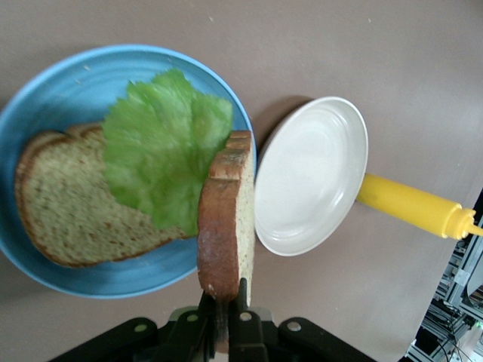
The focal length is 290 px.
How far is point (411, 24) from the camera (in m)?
0.41
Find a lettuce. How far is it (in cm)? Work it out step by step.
Position in the image: (164, 131)
Endpoints: (138, 209), (184, 76)
Size in the image = sqrt((184 - 138)**2 + (209 - 76)**2) = 141 px
Actual size ~ 7.4 cm
Distance = focal length * actual size / size in the image = 290 * 7.4 / 141 = 15.2 cm
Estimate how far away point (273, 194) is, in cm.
34.3
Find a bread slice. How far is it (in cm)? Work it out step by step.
Position in the image: (74, 222)
Endpoints: (31, 139), (124, 259)
Size in the image = sqrt((124 - 31)**2 + (259 - 139)**2) = 152 px
Actual size ~ 10.6 cm
Distance = focal length * actual size / size in the image = 290 * 10.6 / 152 = 20.2 cm
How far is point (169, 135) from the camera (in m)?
0.14
